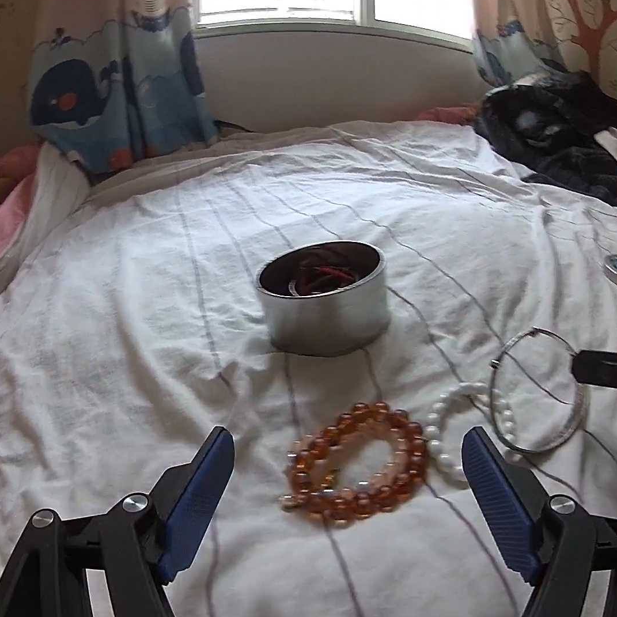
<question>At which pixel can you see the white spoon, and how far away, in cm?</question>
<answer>Not in frame</answer>
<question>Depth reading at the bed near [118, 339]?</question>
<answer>23.5 cm</answer>
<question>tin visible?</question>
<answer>Yes</answer>
